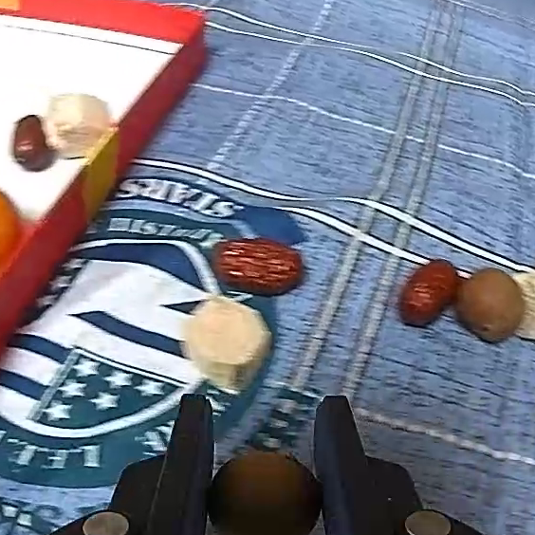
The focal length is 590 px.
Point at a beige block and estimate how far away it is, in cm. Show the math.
Location: (225, 343)
Edges: (187, 320), (263, 366)
Span in pixels = √((263 − 187)² + (366 − 320)²) = 89 px
Real span ≈ 2.7 cm
Distance = focal length × real span / span in pixels = 590 × 2.7 / 89 = 17.9 cm
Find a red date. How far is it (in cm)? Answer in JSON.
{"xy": [258, 267], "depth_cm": 19.5}
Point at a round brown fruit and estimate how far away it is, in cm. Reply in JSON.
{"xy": [266, 503], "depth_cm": 10.1}
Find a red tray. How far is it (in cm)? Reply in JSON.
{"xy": [151, 93], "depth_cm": 24.5}
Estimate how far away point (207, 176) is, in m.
0.242
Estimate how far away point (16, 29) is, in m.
0.316
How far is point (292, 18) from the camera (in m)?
0.348
